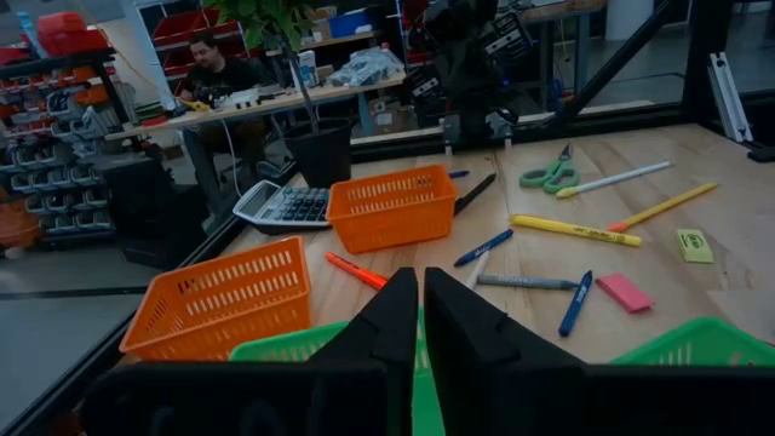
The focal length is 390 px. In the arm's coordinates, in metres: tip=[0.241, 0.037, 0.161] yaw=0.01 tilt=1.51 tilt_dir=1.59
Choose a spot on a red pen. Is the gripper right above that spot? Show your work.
Red pen: at (369, 277)
Where the gripper would land: below the image
Error right in the image ~ -0.061 m
Error up in the image ~ 0.266 m
Image right, in the arm's axes = (cos(yaw), sin(yaw)) = (cos(0.01), sin(0.01)) = (1.000, 0.010)
Image up, in the arm's axes = (-sin(yaw), cos(yaw)) = (-0.010, 1.000)
Move = error right * image right + error up * image up = -0.061 * (1.000, 0.010) + 0.266 * (-0.010, 1.000) = (-0.064, 0.265) m
New position = tip + move = (0.241, 0.037) + (-0.064, 0.265) = (0.177, 0.302) m
Length of the move = sqrt((-0.064)**2 + 0.265**2) = 0.273 m
Lined up (within 0.02 m)? 0.273 >= 0.02, so no
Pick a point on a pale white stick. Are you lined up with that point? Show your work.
Pale white stick: at (486, 256)
Where the gripper would land: below the image
Error right in the image ~ 0.065 m
Error up in the image ~ 0.277 m
Image right, in the arm's axes = (cos(yaw), sin(yaw)) = (cos(0.01), sin(0.01)) = (1.000, 0.010)
Image up, in the arm's axes = (-sin(yaw), cos(yaw)) = (-0.010, 1.000)
Move = error right * image right + error up * image up = 0.065 * (1.000, 0.010) + 0.277 * (-0.010, 1.000) = (0.062, 0.278) m
New position = tip + move = (0.241, 0.037) + (0.062, 0.278) = (0.303, 0.315) m
Length of the move = sqrt(0.062**2 + 0.278**2) = 0.285 m
Lined up (within 0.02 m)? 0.285 >= 0.02, so no
